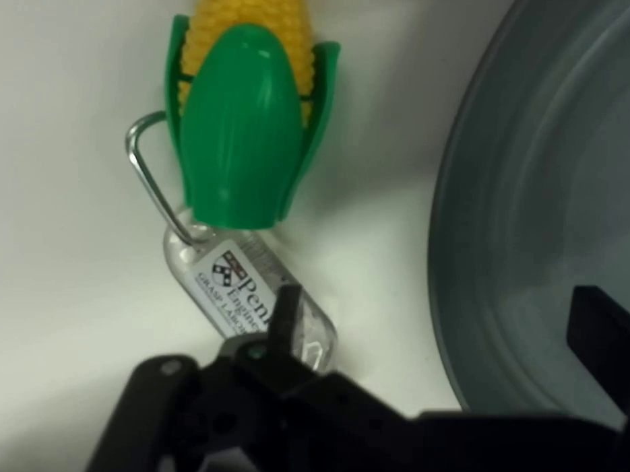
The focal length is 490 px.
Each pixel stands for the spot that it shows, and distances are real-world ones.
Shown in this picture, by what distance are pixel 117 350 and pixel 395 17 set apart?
0.165m

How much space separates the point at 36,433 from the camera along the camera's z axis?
222 mm

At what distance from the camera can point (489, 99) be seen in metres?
0.160

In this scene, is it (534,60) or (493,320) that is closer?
(534,60)

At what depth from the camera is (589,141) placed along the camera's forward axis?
0.541ft

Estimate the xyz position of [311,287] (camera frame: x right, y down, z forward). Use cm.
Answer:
(-0.1, 2.0, 19.1)

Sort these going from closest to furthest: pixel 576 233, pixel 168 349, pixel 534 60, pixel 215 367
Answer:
pixel 215 367
pixel 534 60
pixel 576 233
pixel 168 349

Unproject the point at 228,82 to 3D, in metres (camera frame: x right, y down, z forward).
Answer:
(-0.022, -0.039, 0.126)

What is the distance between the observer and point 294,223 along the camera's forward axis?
0.600ft

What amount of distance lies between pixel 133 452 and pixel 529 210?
0.147 metres

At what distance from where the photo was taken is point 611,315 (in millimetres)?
132

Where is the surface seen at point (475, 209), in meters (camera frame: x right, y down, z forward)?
(0.057, -0.009, 0.172)

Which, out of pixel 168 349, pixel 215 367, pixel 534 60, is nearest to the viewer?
pixel 215 367

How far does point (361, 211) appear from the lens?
18.0 centimetres

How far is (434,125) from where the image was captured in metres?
0.168

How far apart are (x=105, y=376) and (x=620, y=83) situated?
0.731 feet

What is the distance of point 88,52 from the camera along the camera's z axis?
6.58 inches

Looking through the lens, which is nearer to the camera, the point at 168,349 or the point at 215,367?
the point at 215,367

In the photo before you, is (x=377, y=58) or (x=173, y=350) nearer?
(x=377, y=58)

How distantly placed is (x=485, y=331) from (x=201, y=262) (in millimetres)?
107

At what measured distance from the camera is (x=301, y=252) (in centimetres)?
18.7

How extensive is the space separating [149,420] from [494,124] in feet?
0.442

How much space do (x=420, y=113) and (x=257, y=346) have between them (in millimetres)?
98
